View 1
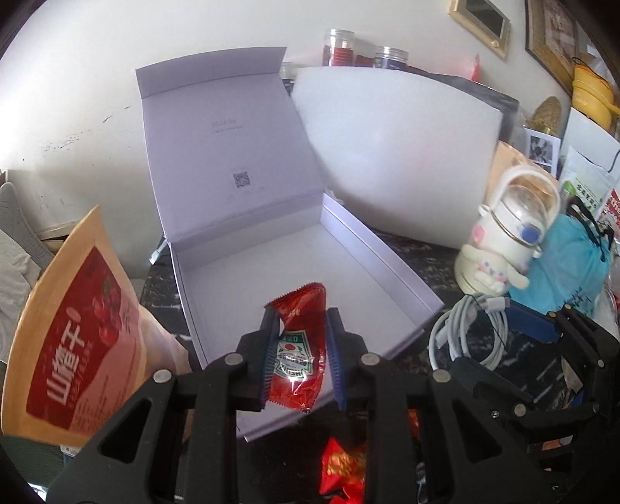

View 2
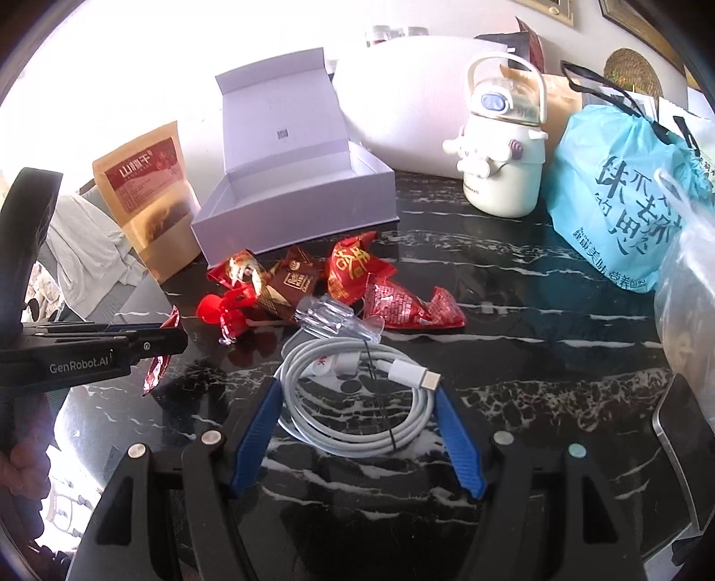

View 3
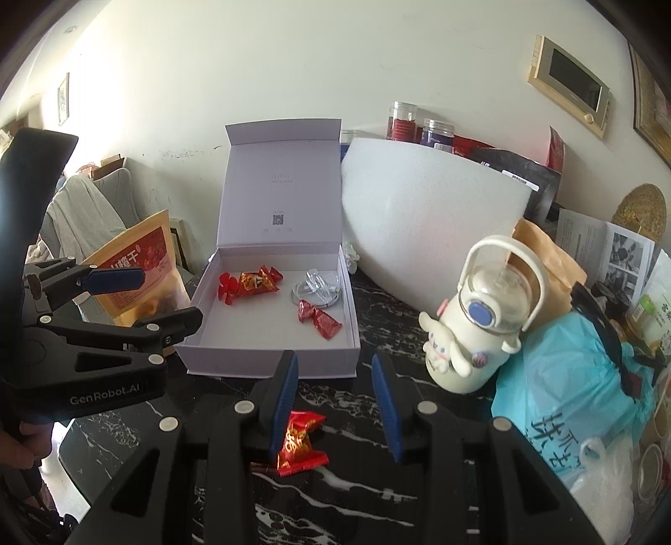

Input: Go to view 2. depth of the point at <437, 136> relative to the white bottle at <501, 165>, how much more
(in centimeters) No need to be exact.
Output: 12 centimeters
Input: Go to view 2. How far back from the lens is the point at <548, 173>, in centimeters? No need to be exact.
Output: 25 centimeters
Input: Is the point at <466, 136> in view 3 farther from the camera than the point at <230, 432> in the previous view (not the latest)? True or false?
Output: True
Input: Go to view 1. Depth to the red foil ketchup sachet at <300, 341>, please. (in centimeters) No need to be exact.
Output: 11 centimeters
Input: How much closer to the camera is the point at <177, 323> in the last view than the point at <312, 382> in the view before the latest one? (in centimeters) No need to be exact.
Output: 4 centimeters
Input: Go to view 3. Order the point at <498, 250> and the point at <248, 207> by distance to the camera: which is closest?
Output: The point at <498, 250>
